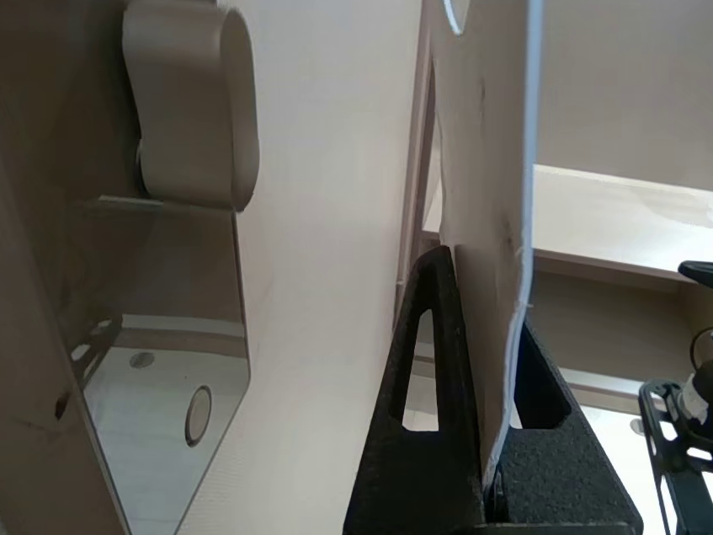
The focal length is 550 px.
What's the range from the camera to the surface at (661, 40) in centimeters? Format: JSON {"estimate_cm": 127.4}
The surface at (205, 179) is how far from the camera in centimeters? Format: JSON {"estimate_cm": 9.5}
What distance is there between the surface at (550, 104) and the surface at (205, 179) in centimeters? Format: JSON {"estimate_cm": 148.2}
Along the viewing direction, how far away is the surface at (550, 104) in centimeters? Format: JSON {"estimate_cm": 141.1}
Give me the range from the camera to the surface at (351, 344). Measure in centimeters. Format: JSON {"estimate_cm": 60.7}
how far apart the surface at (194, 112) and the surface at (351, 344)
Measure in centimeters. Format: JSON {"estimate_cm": 53.1}
